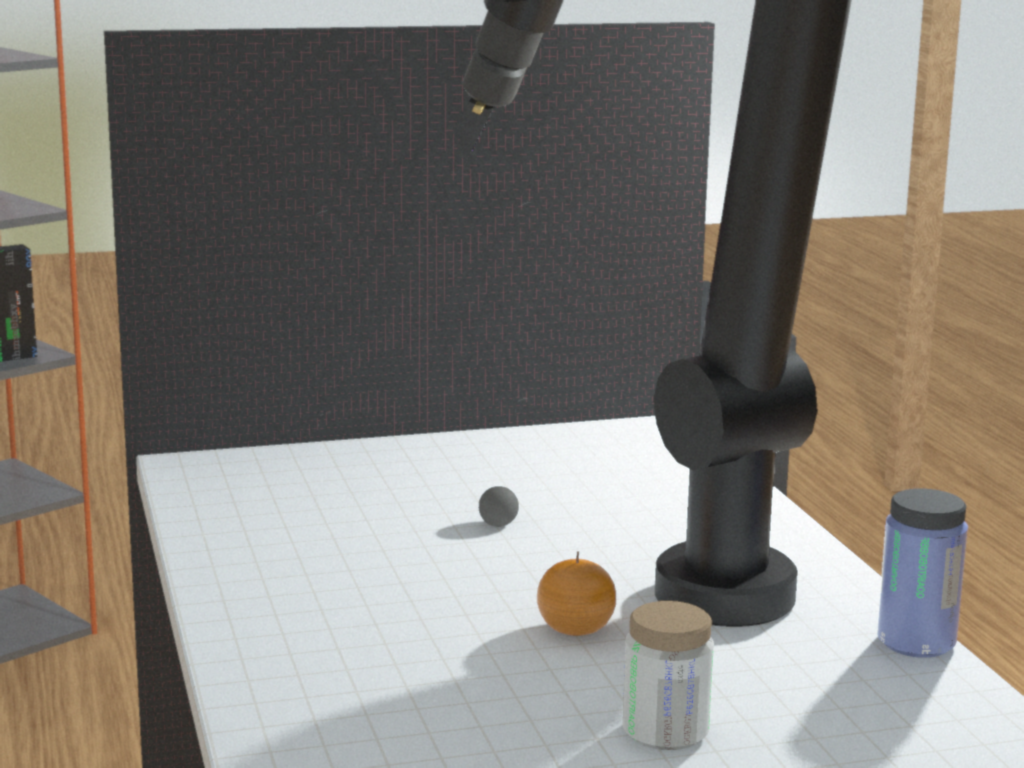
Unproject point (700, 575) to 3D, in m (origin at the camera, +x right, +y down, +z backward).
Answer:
(0.163, 0.165, -1.550)

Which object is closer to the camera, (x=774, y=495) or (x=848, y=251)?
(x=774, y=495)

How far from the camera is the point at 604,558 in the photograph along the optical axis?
167.3 centimetres

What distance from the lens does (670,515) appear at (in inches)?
70.12

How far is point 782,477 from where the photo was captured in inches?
109.12

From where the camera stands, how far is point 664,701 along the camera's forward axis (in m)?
1.308

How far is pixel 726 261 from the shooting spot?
1.460 metres

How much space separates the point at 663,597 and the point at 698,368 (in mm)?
213

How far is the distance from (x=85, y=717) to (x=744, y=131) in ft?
5.734

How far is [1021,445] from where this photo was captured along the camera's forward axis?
13.372 feet

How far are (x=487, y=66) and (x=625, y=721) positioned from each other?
713mm

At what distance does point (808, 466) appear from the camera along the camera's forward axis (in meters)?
3.920

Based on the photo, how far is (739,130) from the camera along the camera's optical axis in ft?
4.668

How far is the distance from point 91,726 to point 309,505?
112.3 centimetres

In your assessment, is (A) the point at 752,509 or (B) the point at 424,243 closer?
(A) the point at 752,509

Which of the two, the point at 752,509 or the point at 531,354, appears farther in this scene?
the point at 531,354

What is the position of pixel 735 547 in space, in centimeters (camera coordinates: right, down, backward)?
(19.1, 14.0, -153.5)
